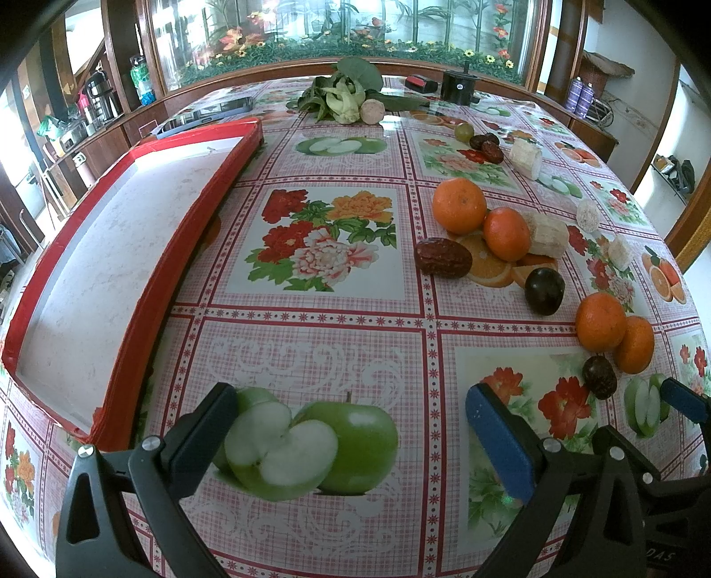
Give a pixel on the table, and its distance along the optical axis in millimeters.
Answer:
[310,337], 127 millimeters

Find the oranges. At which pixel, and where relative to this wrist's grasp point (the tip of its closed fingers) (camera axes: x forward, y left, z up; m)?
(460, 205), offset (0.014, -0.064, 0.094)

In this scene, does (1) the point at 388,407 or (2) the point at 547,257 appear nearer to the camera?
(1) the point at 388,407

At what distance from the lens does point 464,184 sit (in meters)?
0.144

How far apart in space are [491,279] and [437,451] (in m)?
0.102

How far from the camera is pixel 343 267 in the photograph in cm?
14.9

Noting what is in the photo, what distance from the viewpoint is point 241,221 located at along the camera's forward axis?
0.564ft

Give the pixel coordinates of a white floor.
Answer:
(111, 248)

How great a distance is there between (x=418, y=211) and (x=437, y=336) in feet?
0.308

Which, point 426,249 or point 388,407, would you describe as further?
point 426,249

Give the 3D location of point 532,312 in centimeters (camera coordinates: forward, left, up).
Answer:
(13.5, -10.6, -0.3)

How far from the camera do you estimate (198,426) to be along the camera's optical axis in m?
0.075

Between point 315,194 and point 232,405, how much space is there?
0.150 m

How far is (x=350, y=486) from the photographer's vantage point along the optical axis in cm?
9.2

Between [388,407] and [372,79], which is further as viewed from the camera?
[372,79]

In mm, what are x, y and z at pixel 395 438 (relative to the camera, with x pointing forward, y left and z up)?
(102, -18, -54)

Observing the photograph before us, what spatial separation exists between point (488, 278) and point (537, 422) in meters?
0.087

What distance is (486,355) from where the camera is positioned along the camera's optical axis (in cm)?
12.1

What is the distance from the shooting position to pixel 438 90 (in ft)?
1.261

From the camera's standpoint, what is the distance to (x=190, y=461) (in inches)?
2.53
